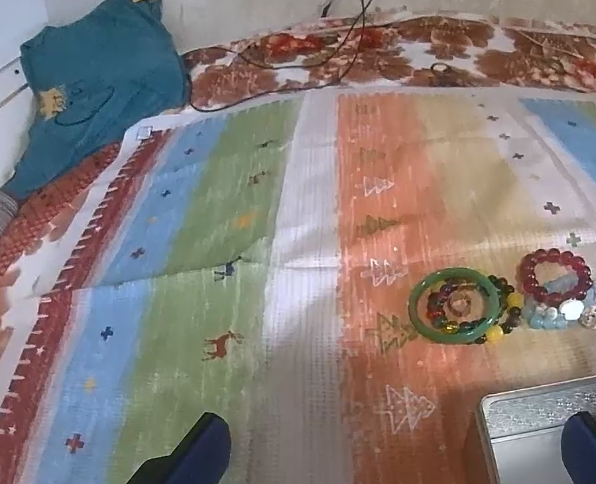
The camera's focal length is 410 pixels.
**Question:** Please tell me the depth of the striped cloth @ (231, 345) as seen from the camera. Give it in centimetres. Tell me briefly.
**Answer:** Depth: 31.9 centimetres.

**Question:** Give me the range from the camera to the teal garment @ (98, 73). Give it in centimetres. Tell me briefly.
**Answer:** About 78.7 centimetres.

**Question:** When you look at this photo, can you tell me which of the two, the spot at (161, 95) or the spot at (185, 221), is positioned farther away from the camera that took it? Answer in a sentence.
**Answer:** That would be the spot at (161, 95).

**Question:** Give the depth of the spot at (428, 358) relative to the camera. Give it in centimetres. Tell me briefly.
**Answer:** 27.9 centimetres from the camera.

**Question:** How far back from the lens is the spot at (302, 49) in centimetres? Answer in a sentence.
**Answer:** I'd estimate 85.2 centimetres.

**Question:** Estimate how far the striped cloth @ (231, 345) lies from the spot at (185, 221) in the physical scene. Give it in centimetres. Tell me briefly.
**Answer:** Around 19.8 centimetres.

**Question:** Depth to the spot at (447, 410), please. Give it in centimetres. Answer in a sentence.
**Answer:** I'd say 24.4 centimetres.

**Question:** Can you tell if the spot at (514, 14) is more than 150 centimetres away from the camera? Return a boolean.
**Answer:** False

